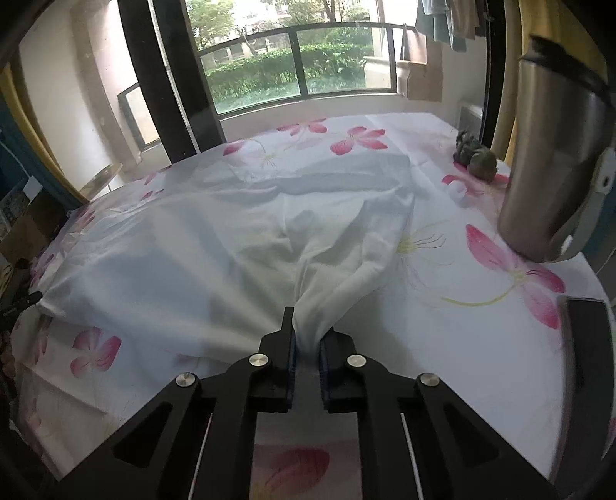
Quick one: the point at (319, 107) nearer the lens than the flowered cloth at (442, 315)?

no

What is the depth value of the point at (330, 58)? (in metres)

1.295 metres

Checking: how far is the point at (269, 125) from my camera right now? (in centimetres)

153.5 centimetres

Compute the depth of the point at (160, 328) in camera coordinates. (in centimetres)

14.9 centimetres

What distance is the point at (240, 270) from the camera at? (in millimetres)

175 millimetres

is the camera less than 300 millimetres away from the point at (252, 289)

yes

